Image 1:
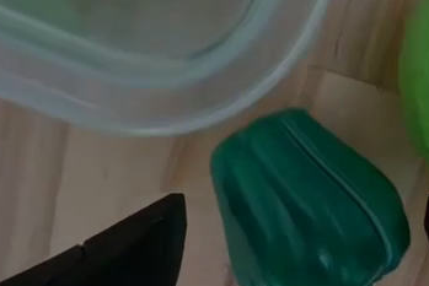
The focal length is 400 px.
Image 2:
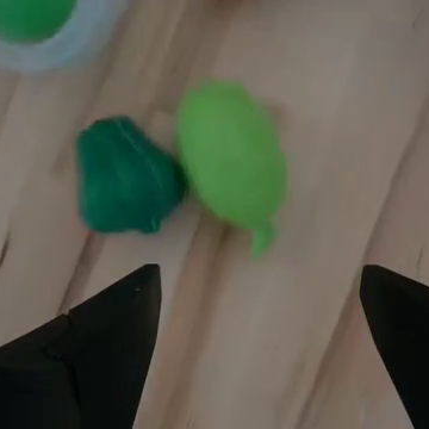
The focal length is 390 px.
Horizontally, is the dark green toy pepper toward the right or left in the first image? right
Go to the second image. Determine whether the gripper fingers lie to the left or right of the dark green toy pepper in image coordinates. right
